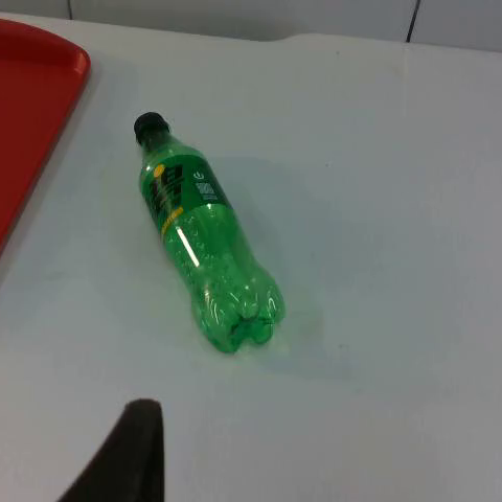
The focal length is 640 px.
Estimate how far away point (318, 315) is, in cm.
47.7
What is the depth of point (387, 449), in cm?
40.9
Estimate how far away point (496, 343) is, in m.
0.46
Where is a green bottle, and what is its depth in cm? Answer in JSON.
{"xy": [236, 298], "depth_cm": 43.8}
